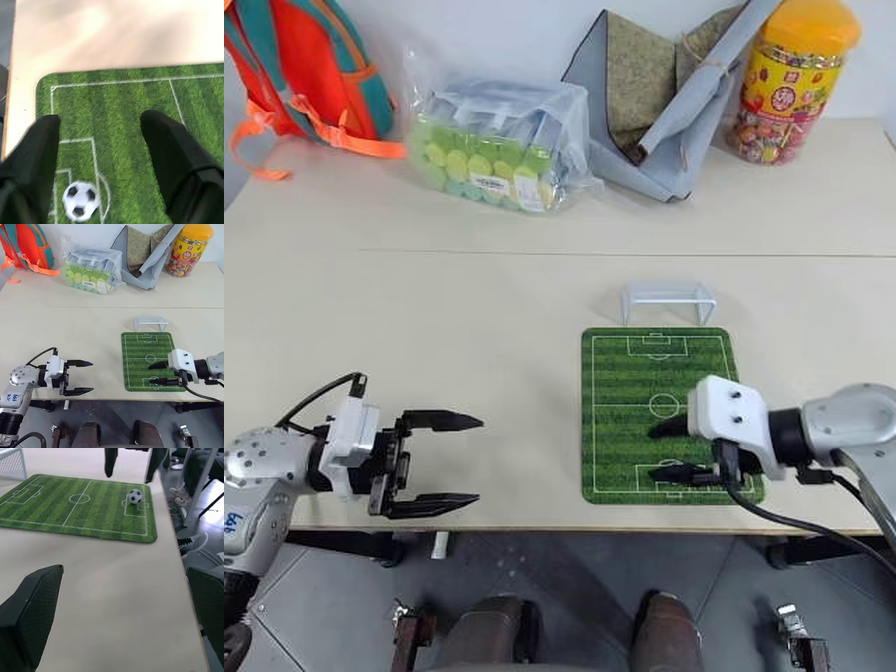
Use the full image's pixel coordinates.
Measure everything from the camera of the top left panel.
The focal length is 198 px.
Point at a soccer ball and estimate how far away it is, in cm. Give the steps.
Pixel: (81, 199)
Edges: (66, 215), (94, 187)
Span in the image = √((94 - 66)² + (215 - 187)²) = 40 px
True span ≈ 2.7 cm
Depth = focal length · true span / span in the image = 198 · 2.7 / 40 = 13.4 cm
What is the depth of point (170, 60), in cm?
19.9
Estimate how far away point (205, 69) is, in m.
0.193
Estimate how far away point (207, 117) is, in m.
0.171
